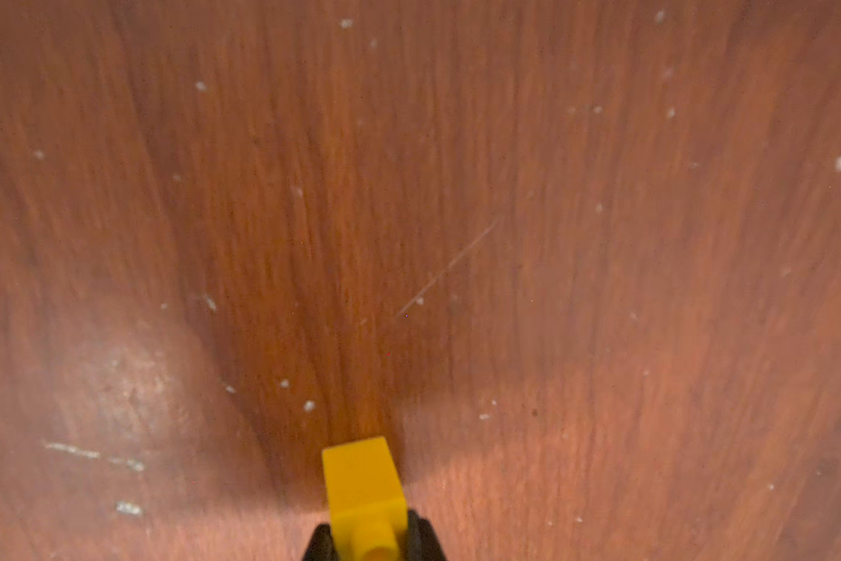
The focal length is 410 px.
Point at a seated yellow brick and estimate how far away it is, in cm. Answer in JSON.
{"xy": [364, 489], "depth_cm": 8.2}
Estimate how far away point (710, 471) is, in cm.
12.8
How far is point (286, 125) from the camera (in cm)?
6.9
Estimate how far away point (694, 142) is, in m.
0.08
